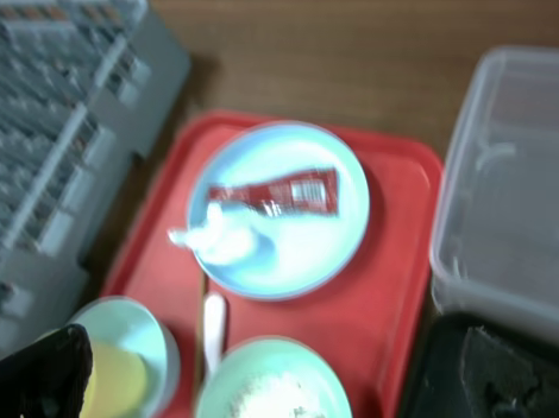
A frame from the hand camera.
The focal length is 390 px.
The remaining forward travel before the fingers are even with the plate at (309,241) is 251 mm.
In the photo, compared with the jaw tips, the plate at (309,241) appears higher.
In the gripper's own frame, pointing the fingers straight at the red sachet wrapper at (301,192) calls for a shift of 23 mm to the right and 79 mm down.
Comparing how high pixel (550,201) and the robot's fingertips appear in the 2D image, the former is higher.
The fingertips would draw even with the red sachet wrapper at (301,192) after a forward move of 281 mm.
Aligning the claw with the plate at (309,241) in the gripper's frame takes 31 mm to the right and 116 mm down.
